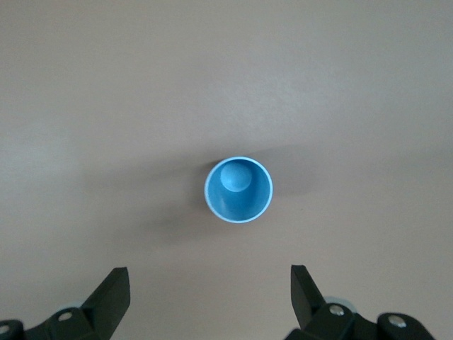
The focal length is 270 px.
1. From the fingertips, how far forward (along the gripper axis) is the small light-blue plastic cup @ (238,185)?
Approx. 26.5 cm.
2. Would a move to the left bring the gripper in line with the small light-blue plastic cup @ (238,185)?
No.
